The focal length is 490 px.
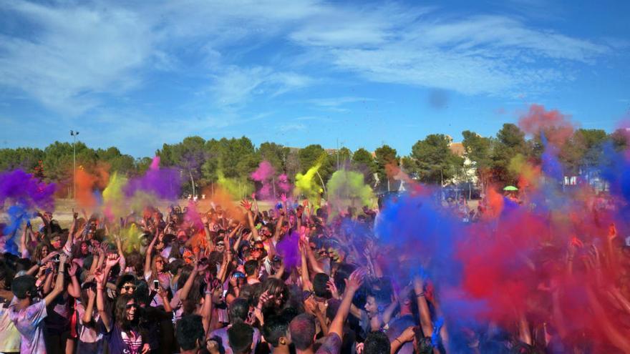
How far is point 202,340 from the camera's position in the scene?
4.36 metres

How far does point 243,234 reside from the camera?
32.2ft

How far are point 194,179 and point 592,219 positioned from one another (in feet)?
157

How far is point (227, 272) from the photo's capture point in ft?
20.8

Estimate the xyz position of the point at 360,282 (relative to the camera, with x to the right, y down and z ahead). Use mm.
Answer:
(379, 882, 4039)

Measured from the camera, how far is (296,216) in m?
10.6

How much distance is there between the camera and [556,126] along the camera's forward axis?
30.9 ft

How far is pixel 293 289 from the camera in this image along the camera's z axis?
234 inches

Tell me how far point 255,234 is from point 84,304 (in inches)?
178

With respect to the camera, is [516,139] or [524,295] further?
[516,139]

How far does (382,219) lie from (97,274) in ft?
17.7

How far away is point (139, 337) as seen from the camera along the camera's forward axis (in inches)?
180

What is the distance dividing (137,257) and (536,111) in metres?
7.74

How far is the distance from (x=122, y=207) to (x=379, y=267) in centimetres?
1299

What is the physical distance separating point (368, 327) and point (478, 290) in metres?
1.27

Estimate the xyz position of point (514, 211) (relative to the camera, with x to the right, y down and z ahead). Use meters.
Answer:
(3.21, 0.55, 7.82)

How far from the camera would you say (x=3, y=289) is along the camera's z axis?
19.8ft

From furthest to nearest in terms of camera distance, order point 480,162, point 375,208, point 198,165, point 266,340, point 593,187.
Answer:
point 198,165, point 480,162, point 375,208, point 593,187, point 266,340

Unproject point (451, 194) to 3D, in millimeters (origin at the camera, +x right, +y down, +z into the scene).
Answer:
(5465, 717, 19438)

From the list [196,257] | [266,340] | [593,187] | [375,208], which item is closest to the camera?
[266,340]

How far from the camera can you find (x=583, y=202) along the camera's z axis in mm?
7488

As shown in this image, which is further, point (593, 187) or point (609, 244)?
point (593, 187)

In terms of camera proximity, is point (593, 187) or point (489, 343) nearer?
point (489, 343)
